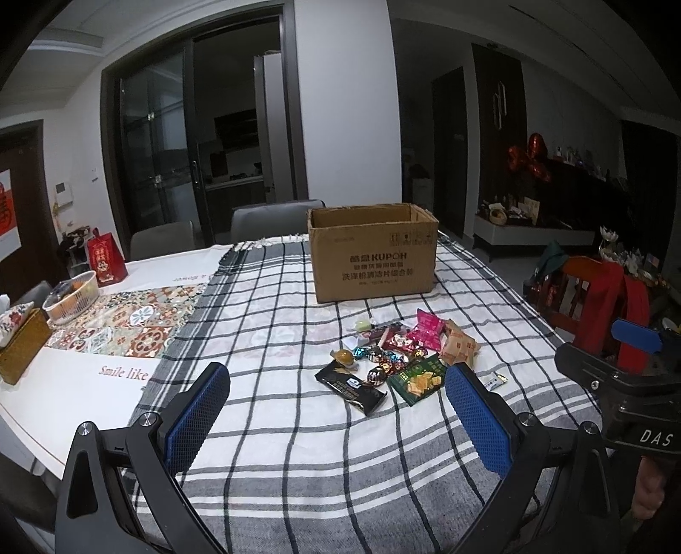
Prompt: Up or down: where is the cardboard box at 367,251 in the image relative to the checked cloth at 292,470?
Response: up

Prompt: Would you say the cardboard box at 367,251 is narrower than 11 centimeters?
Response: Nope

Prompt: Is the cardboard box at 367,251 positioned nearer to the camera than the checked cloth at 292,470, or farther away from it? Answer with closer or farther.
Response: farther

